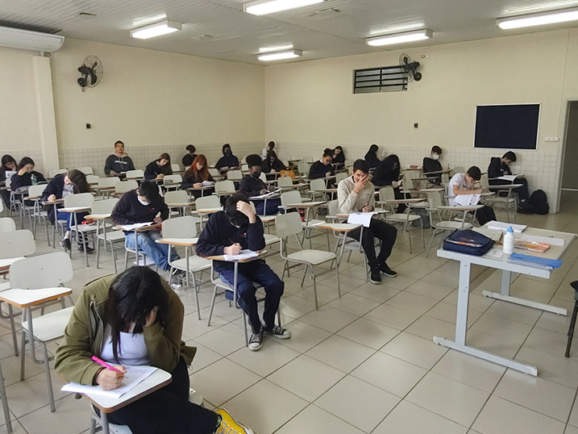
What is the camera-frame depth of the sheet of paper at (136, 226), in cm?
423.8
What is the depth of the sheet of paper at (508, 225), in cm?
376.2
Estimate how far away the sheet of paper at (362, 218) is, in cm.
453.5
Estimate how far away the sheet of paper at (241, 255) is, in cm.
327.9
